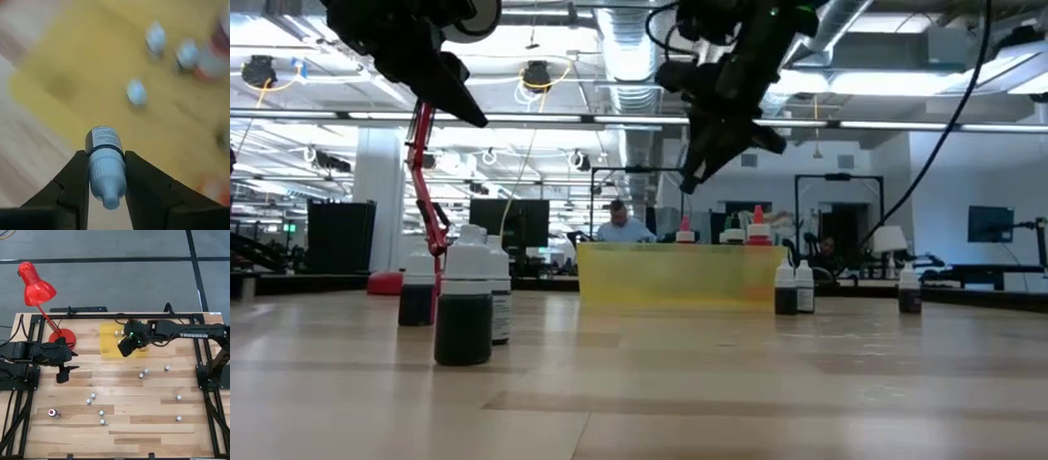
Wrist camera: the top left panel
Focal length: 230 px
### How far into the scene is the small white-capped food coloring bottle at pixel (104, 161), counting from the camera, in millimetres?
95

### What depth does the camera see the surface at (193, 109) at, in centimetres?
25.7

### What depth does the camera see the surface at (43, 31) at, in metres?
0.292

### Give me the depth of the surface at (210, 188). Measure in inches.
8.4

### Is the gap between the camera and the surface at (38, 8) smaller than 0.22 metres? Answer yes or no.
No

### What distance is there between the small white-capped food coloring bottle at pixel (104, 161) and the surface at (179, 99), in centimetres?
18.3

